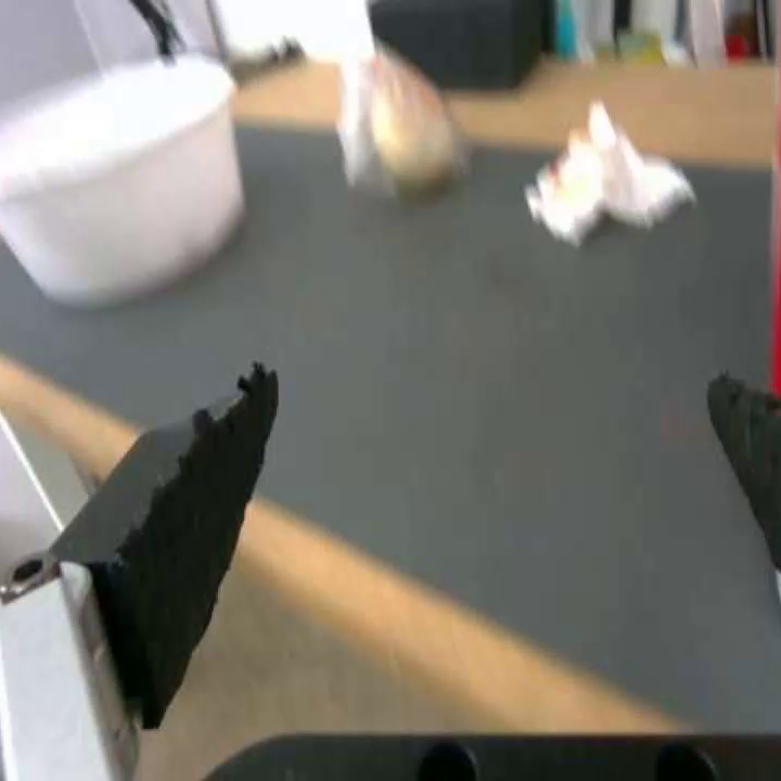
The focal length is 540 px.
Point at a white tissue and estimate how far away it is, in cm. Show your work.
Position in the image: (602, 175)
Edge pixels: (566, 240), (640, 155)
Size in pixels = √((640 − 566)² + (240 − 155)²) = 113 px
Actual size ≈ 9.2 cm
Depth = focal length × actual size / size in pixels = 540 × 9.2 / 113 = 44.0 cm
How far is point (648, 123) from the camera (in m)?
0.541
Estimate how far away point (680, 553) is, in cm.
23.8
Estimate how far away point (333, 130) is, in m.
0.617
